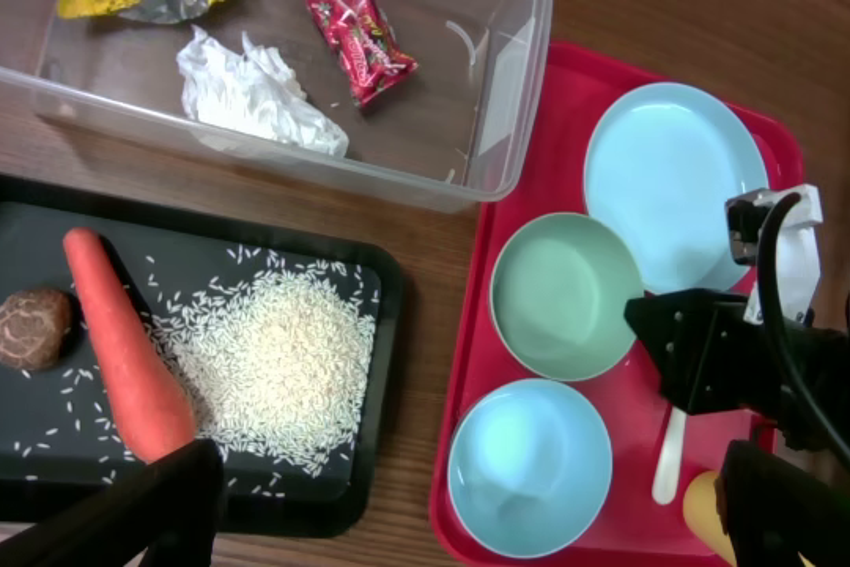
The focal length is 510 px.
Q: In this image, how far are the gripper's fingertips from the red wrapper at <351, 22>?
A: 34.4 centimetres
Q: Sideways distance, fingertips to the black tray at <25, 211>?
A: left: 27.8 centimetres
Q: lateral delta fingertips to the carrot at <151, 410>
A: left: 18.7 centimetres
